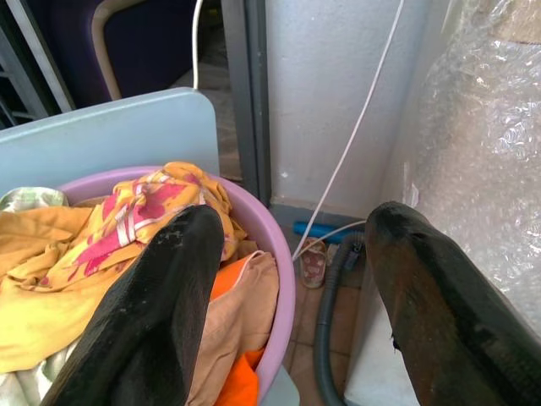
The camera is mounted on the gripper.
- What is the distance between the camera and the surface at (487, 114) in cm?
- 23.3 cm
- Identify whichever of the surface at (234, 209) and the surface at (206, 337) lies farther from the camera.
- the surface at (234, 209)
- Give me the range from the camera to the surface at (277, 21). Report lengths in cm.
- 78.1 cm
- Which is more close to camera, the surface at (362, 171) or the surface at (42, 309)?
- the surface at (42, 309)
- Along the viewing direction, how far away is the surface at (467, 56) in cm?
- 22.6 cm
- Estimate the real-world distance between the surface at (206, 337) and the surface at (362, 171). Report lengths in cm.
- 76.0 cm
